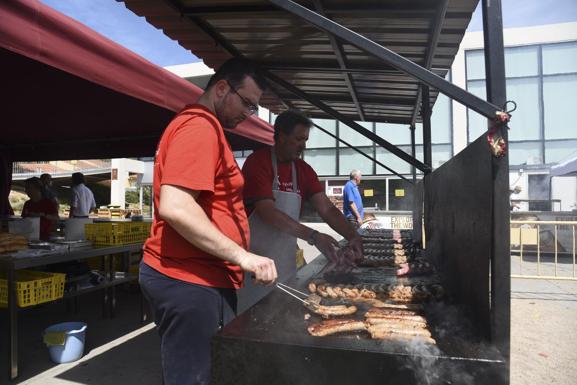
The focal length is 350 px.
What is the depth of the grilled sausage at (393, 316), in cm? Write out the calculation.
Opposite edges: (365, 314), (426, 319)
Actual span ≈ 31.5 cm
Span in pixels = √((426 - 365)² + (319 - 314)²) = 61 px
Distance = focal length · actual span / span in pixels = 350 · 31.5 / 61 = 180.7 cm
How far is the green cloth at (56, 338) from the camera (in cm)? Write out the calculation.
Opposite edges: (43, 338), (65, 338)
Actual span ≈ 23.2 cm
Span in pixels = 65 - 43 = 22 px
Distance = focal length · actual span / span in pixels = 350 · 23.2 / 22 = 369.1 cm
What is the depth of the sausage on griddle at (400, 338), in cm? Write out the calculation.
Opposite edges: (371, 335), (435, 340)
Actual span ≈ 28.3 cm
Span in pixels = √((435 - 371)² + (340 - 335)²) = 64 px
Distance = focal length · actual span / span in pixels = 350 · 28.3 / 64 = 154.8 cm
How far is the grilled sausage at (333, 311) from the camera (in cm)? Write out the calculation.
Opposite edges: (314, 310), (356, 310)
Actual span ≈ 23.8 cm
Span in pixels = 356 - 314 = 42 px
Distance = focal length · actual span / span in pixels = 350 · 23.8 / 42 = 198.3 cm
